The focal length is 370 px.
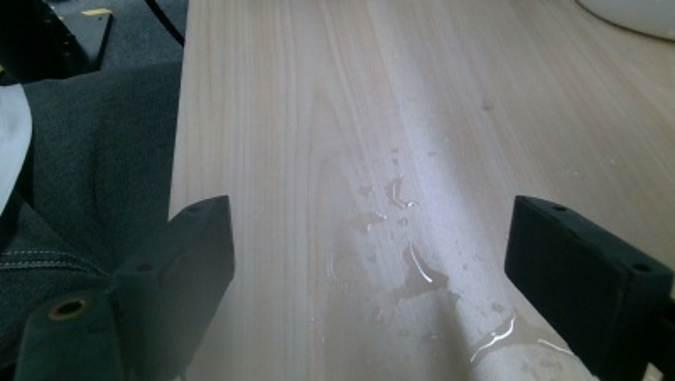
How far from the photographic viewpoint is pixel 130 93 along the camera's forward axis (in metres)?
0.27

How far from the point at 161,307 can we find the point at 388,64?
166 mm

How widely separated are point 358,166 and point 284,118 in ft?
0.15

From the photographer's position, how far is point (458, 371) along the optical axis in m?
0.12

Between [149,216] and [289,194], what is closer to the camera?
[289,194]

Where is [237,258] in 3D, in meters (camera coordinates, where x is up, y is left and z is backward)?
(-0.027, 0.040, -0.145)

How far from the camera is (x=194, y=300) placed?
0.08 m

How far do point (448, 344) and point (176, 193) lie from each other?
0.413 ft

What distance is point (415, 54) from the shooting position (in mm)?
196

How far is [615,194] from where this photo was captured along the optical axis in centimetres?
14.9

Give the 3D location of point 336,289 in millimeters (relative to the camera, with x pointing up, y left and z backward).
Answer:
(-37, 0, -137)

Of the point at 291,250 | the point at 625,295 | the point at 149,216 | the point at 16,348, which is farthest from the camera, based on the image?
the point at 149,216

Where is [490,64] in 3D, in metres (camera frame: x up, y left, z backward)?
(0.065, -0.079, -0.189)

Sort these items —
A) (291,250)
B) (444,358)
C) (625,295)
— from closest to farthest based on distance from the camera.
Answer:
(625,295) → (444,358) → (291,250)

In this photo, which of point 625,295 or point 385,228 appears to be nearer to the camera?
point 625,295

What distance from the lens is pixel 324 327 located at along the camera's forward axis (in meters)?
0.13

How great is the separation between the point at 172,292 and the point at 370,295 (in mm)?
82

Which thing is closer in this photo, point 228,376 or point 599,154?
point 228,376

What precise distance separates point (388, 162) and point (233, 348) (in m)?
0.10

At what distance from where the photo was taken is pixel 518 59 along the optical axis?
190 millimetres

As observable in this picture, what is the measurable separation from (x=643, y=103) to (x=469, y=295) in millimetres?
130

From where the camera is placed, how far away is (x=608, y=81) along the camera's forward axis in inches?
7.06

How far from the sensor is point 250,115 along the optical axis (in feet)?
0.59
